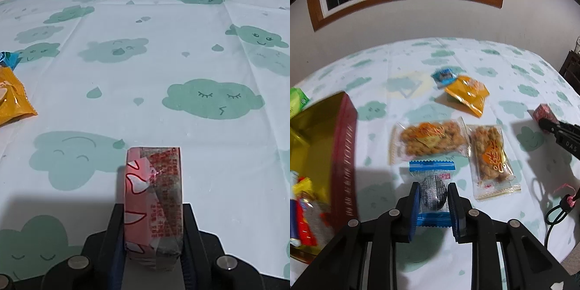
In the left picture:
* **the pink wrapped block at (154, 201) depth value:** 0.10 m
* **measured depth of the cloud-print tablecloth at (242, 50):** 0.23 m
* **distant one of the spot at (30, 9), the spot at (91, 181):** the spot at (30, 9)
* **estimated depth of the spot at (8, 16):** 0.36 m
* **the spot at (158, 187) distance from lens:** 0.11 m
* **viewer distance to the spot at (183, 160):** 0.15 m
